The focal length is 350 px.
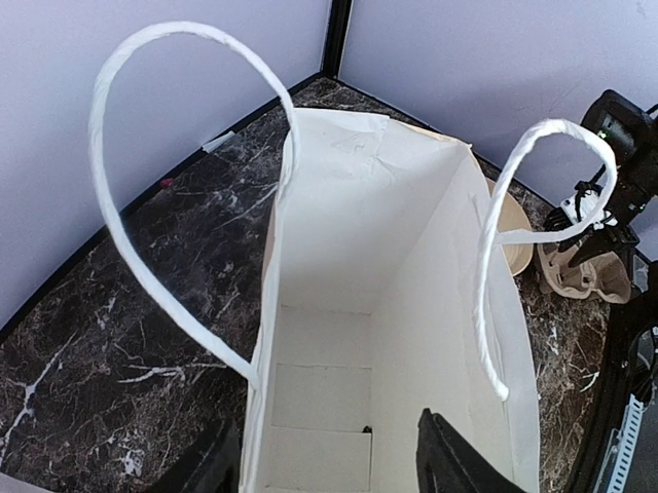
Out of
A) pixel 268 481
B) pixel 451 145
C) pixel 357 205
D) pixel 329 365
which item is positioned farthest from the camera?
pixel 329 365

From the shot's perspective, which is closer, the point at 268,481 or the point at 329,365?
the point at 268,481

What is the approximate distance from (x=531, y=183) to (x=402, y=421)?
23.36 inches

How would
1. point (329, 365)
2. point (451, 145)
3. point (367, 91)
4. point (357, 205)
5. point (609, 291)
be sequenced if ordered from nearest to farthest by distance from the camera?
point (451, 145) < point (357, 205) < point (329, 365) < point (609, 291) < point (367, 91)

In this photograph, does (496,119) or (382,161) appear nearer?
(382,161)

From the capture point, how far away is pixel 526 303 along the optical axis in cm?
44.7

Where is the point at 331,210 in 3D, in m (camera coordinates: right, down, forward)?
(0.008, -0.028, 0.262)

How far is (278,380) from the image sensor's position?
35.3 cm

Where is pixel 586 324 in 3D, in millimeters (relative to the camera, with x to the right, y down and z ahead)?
(420, 120, 438)

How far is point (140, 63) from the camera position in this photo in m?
0.36

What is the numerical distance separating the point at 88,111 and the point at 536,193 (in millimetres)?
736

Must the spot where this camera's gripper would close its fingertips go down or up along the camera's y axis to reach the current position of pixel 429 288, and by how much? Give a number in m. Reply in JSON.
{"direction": "up", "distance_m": 0.025}

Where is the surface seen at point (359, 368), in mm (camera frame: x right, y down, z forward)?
(42, 130, 367)

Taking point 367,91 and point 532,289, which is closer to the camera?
point 532,289

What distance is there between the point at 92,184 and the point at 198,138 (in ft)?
0.66

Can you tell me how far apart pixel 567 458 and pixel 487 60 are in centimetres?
65.1

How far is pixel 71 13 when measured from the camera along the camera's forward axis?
0.787 ft

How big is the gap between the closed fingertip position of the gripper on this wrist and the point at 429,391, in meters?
0.15

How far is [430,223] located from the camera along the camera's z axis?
26.2cm

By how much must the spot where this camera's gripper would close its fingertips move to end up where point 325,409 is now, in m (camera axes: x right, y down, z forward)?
(0.003, 0.114, 0.249)

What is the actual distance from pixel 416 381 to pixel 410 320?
52 mm

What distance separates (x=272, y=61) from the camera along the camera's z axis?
0.58m

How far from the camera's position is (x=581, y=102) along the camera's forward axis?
1.515 ft

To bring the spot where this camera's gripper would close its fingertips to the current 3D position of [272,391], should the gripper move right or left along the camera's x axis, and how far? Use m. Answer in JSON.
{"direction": "left", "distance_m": 0.052}

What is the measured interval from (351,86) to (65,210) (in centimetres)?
57.5

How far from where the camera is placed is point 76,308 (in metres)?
0.37

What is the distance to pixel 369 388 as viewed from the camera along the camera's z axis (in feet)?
1.17
